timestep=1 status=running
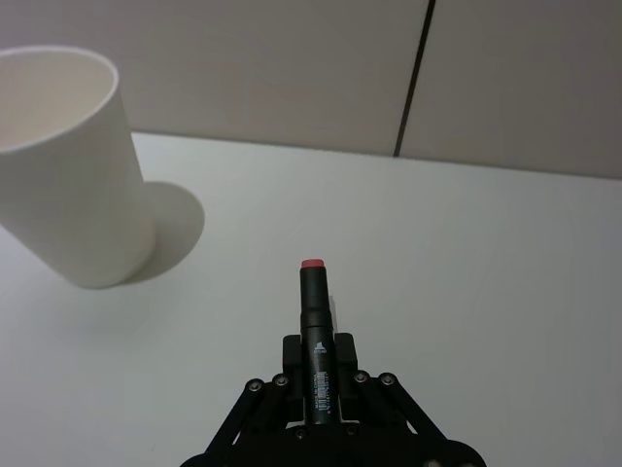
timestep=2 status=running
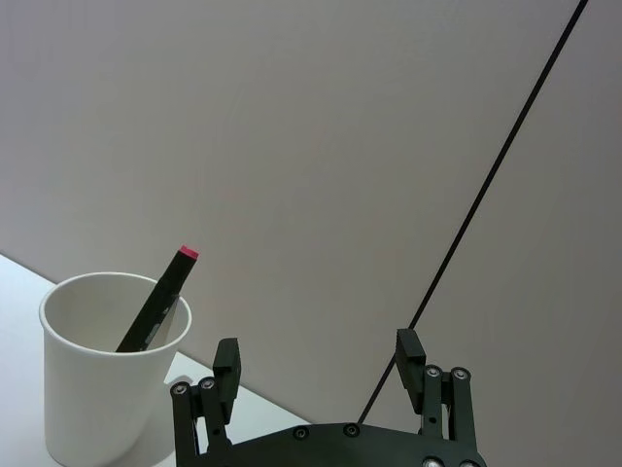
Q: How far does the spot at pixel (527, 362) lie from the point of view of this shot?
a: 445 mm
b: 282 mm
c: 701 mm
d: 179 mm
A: b
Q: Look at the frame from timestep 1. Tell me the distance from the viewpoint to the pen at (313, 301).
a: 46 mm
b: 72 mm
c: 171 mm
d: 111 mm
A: c
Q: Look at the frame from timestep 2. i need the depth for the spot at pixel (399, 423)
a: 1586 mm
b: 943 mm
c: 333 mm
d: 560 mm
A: c
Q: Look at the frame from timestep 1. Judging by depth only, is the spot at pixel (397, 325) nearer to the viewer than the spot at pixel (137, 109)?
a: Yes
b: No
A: a
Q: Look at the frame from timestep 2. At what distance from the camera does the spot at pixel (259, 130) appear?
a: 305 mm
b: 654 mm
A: a
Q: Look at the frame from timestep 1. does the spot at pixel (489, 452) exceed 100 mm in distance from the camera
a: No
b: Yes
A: b
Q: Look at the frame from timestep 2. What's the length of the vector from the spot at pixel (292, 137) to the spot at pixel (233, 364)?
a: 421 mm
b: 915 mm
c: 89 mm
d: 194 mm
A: d
